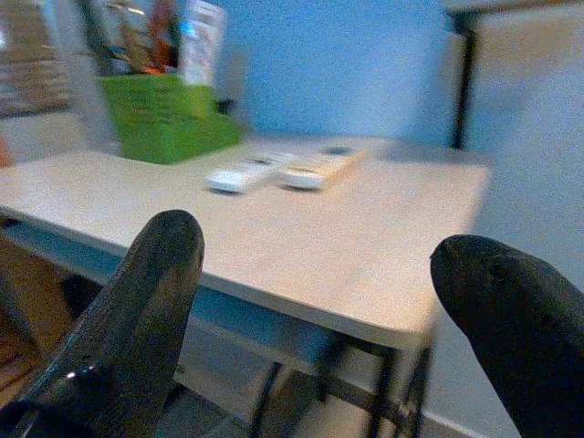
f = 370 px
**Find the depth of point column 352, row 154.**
In this image, the depth of point column 352, row 154 is roughly 45.6 centimetres.

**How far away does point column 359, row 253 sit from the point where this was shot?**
In camera coordinates, point column 359, row 253 has a depth of 26.7 centimetres.

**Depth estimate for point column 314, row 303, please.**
From the lens, point column 314, row 303 is about 22.1 centimetres away.

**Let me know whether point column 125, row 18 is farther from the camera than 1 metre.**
No

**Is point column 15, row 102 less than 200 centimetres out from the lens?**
Yes

